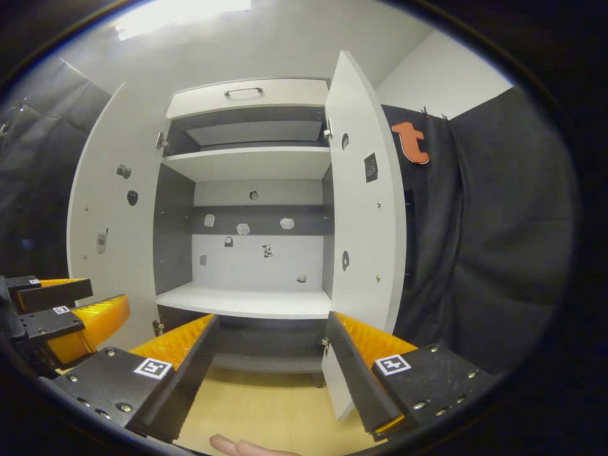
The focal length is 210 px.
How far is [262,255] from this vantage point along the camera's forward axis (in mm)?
699

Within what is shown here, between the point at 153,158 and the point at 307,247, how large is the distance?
1.914ft

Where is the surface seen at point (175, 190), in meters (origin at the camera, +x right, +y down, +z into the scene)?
(-0.396, -0.139, 0.531)

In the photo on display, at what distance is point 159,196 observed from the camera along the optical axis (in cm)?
44.8

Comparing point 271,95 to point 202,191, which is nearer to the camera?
point 271,95

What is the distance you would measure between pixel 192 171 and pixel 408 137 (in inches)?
35.16

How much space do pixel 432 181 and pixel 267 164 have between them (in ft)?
2.27

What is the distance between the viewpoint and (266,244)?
700mm

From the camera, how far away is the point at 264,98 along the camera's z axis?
42.0 cm

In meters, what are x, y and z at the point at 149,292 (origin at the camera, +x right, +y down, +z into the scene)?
(-0.372, 0.181, 0.367)

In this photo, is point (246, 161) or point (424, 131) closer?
point (246, 161)

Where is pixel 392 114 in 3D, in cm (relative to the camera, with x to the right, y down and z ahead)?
(45.0, -60.1, 76.0)

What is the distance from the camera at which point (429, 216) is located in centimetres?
73.5

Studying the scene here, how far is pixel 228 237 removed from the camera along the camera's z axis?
2.256 ft

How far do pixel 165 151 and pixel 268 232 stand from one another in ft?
1.49

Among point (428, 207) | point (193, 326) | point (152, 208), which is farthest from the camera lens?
point (428, 207)

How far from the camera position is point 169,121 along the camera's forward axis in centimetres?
40.4

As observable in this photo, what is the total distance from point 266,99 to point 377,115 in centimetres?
38.0

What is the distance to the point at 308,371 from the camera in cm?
40.3

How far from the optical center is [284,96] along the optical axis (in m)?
0.42

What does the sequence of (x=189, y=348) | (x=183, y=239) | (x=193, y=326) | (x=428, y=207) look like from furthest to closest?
(x=428, y=207) > (x=183, y=239) > (x=193, y=326) > (x=189, y=348)

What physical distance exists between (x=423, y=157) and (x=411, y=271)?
557mm
